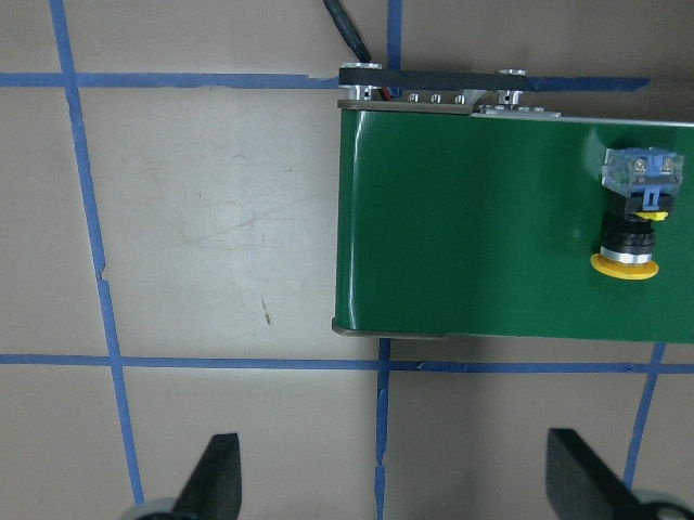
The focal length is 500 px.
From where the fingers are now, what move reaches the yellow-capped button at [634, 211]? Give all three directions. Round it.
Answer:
Your fingertips get to the yellow-capped button at [634, 211] if you move the hand 16 cm right, 7 cm up and 15 cm forward.
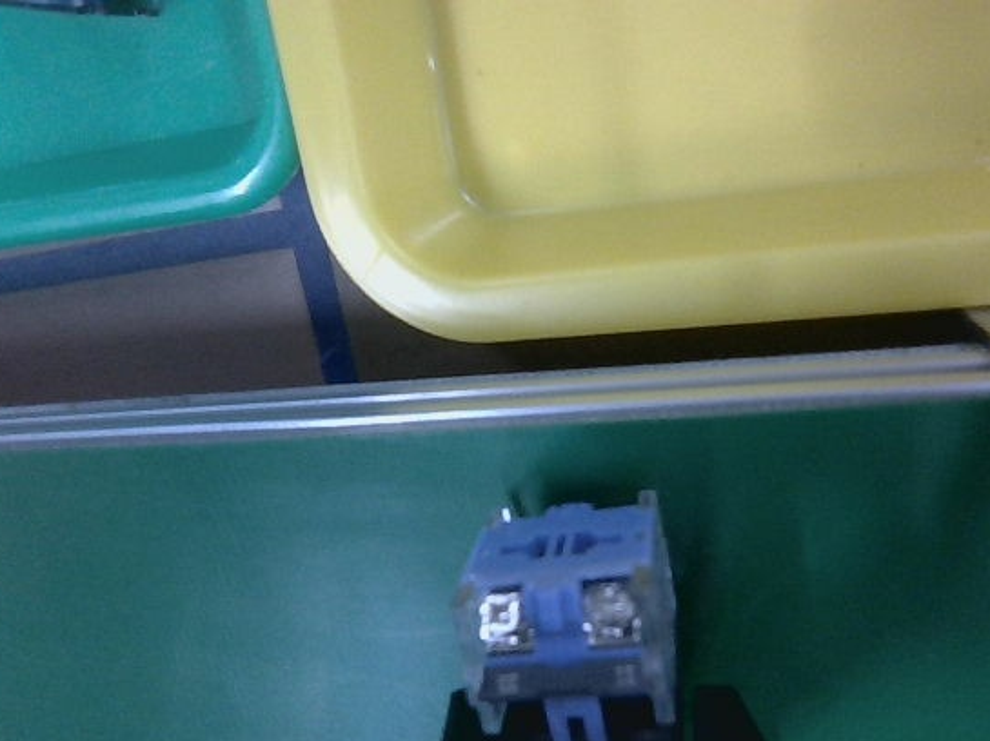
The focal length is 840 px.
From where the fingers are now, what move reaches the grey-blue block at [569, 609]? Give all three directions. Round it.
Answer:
Your fingertips get to the grey-blue block at [569, 609] if you move the hand 1 cm left, 4 cm up and 3 cm back.
